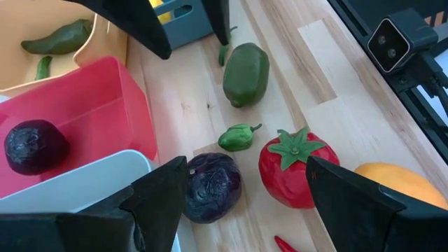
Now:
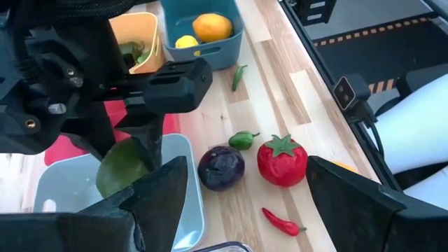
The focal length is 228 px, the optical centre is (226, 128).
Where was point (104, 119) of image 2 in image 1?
moved
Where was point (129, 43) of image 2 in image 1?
[78, 21]
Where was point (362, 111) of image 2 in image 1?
[422, 71]
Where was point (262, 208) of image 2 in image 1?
[275, 237]
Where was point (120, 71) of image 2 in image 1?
moved
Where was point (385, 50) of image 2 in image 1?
out of view
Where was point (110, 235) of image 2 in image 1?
on the gripper
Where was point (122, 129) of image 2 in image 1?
moved
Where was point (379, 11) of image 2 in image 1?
out of view
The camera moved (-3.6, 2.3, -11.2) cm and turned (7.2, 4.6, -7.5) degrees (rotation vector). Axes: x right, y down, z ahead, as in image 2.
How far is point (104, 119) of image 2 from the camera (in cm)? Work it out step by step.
Match in image 1: it moved, so can't triangulate
Depth by eye ≈ 22.2 cm
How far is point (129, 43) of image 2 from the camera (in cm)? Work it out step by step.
Match in image 1: (78, 21)
Lens distortion: small
Corrected for the turn = (78, 21) rotated by (-7.2, -4.6, 7.5) degrees = (74, 30)
Parallax in x = 74 − 129 = -55 px
Pixels from centre = 74 − 226 = -152 px
Depth = (focal length × move right − pixels from centre × move ahead) ÷ parallax = (228 × (-3.6) − (-152) × (-11.2)) ÷ (-55) = (-820.8 − 1702.4) ÷ (-55) = -2523.2 ÷ (-55) = 45.9 cm
